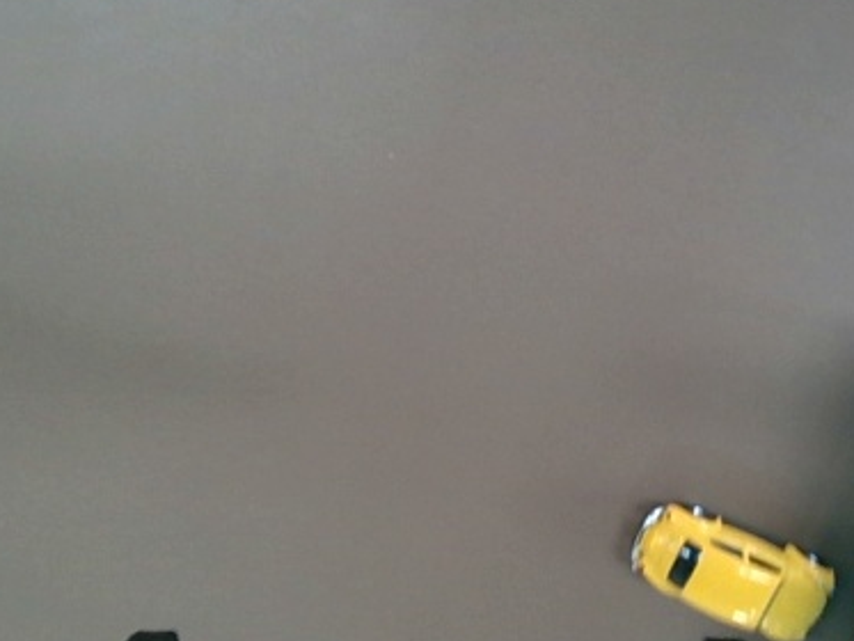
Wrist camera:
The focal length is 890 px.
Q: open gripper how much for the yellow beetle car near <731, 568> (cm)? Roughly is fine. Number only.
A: 5
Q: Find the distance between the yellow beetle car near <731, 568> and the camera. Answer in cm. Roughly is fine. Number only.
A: 46
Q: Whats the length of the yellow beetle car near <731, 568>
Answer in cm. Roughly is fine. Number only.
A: 11
